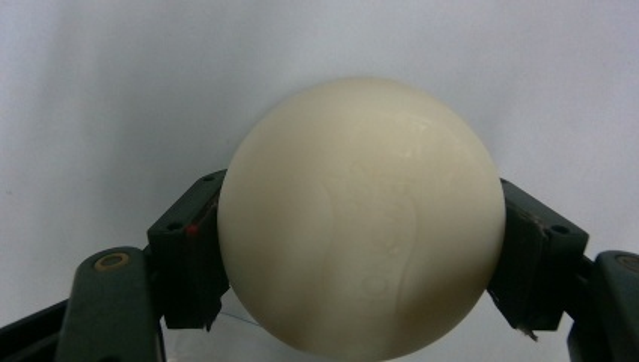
### Let me know the depth of the point at column 204, row 151. Use cm.
approx. 10 centimeters

### Range to the pale table located at column 113, row 91 in cm?
approx. 10 centimeters

### Looking at this photo, what's the depth of the point at column 23, row 178 in cm?
approx. 11 centimeters

### How much deeper does the point at column 496, row 23 sit in the image than the cream-white ball located at column 362, row 219 in cm?
approx. 3 centimeters

### What's the depth to the point at column 261, row 130 in cm?
approx. 7 centimeters

